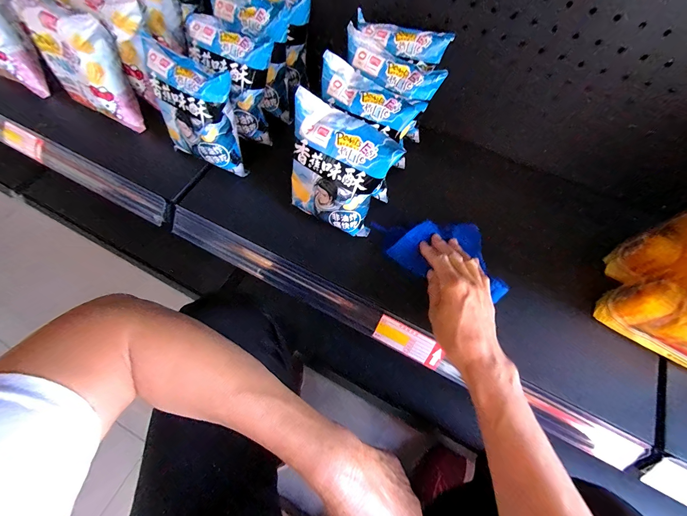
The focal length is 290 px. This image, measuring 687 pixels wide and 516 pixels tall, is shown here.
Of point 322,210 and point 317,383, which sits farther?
point 317,383

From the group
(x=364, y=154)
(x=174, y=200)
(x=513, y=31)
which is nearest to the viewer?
(x=364, y=154)

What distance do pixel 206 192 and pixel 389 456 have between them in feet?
1.482

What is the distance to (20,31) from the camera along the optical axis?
46.1 centimetres

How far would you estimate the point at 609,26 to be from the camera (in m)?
0.317

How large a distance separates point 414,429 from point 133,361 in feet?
2.099

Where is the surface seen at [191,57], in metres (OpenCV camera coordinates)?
(-0.212, -0.280, 0.405)

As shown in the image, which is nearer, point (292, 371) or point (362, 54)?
point (362, 54)

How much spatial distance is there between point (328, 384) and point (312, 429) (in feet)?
1.689

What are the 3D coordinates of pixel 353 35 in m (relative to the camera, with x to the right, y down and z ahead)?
(0.013, -0.280, 0.367)

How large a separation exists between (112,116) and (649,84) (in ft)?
2.443

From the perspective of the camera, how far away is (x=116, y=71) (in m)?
0.451

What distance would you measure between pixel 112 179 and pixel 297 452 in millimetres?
525

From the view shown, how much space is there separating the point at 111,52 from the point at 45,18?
0.072 meters

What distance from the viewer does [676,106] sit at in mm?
344

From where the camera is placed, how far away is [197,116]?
0.379 meters

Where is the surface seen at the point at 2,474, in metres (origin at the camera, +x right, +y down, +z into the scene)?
(-0.188, 0.120, 0.160)

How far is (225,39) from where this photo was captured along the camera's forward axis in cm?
38.3

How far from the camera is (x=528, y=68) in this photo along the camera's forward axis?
388 millimetres

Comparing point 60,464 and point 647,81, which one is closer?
point 60,464

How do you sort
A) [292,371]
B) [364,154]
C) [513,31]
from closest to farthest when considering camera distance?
[364,154]
[513,31]
[292,371]

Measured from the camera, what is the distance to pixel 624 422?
0.368m

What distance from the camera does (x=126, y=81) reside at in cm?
47.2
